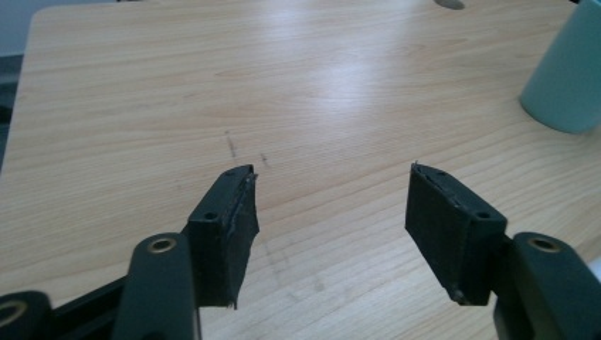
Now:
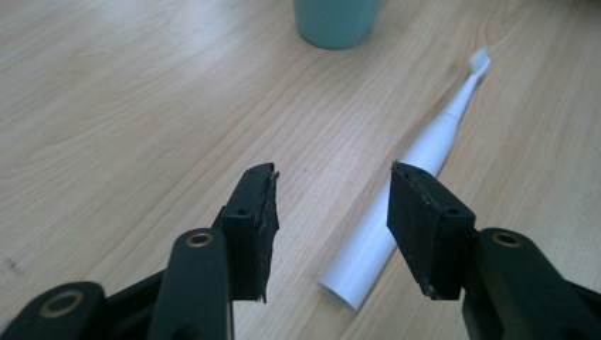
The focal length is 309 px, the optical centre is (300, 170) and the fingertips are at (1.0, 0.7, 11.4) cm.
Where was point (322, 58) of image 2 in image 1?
[541, 131]
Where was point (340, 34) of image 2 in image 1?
[566, 118]
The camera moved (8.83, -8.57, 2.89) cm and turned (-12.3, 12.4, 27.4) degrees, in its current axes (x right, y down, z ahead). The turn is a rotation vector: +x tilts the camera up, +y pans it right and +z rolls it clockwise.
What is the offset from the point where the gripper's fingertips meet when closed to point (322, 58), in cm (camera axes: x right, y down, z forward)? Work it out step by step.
In image 1: (541, 131)
Lens distortion: small
With the camera's turn undone = (541, 131) rotated by (12.3, -12.4, -27.4) degrees = (408, -17)
Disparity in x = 408 - 322 = 86 px
Pixels from centre = 408 - 300 = 108 px
Depth = (focal length × move right - pixels from centre × move ahead) / disparity = (309 × 8.83 - 108 × 2.89) / 86 = (2728.47 - 312.12) / 86 = 2416.35 / 86 = 28.1 cm
Right of the camera = (x - centre x) × depth / focal length = (322 - 300) × 28.1 / 309 = 2.0 cm
Down from the camera = (y - centre y) × depth / focal length = (58 - 170) × 28.1 / 309 = -10.2 cm
From the fingertips = (right, down, depth) - fingertips = (2.0, -10.2, 28.1) - (1.0, 0.7, 11.4) = (1.0, -10.9, 16.7) cm
Between the fingers? no
